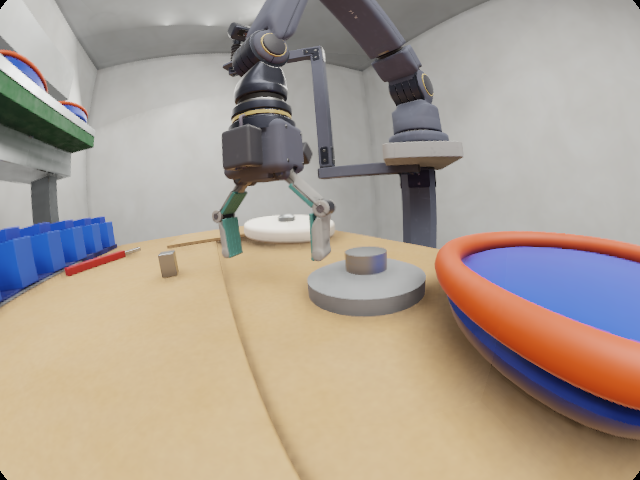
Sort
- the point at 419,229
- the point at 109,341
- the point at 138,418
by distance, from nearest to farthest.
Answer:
the point at 138,418 < the point at 109,341 < the point at 419,229

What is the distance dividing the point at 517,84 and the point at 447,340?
199.4 cm

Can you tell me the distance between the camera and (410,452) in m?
0.061

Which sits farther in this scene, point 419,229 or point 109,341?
point 419,229

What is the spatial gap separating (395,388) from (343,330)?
0.068 metres

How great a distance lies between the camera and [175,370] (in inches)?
4.16

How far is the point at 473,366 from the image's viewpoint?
0.333ft

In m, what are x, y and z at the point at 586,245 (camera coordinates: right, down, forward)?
(0.296, 0.006, 0.143)

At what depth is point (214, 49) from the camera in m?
1.669

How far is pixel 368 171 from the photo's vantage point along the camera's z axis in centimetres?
52.0

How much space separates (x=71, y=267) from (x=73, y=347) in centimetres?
38.5

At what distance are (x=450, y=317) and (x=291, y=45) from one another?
269.1 centimetres

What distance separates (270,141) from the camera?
0.194 metres

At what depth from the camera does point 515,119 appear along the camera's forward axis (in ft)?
3.743

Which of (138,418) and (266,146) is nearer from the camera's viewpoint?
(138,418)

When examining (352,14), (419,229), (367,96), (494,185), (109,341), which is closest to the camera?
(109,341)

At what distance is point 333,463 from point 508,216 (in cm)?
193.7

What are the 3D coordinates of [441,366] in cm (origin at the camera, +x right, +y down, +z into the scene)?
(6.9, 7.1, 10.9)

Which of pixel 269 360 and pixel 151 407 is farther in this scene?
pixel 269 360

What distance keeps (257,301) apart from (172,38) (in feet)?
8.191

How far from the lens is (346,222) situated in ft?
8.727

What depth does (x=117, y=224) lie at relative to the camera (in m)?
1.606

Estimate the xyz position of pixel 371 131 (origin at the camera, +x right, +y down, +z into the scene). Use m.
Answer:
(0.624, -1.314, 2.631)
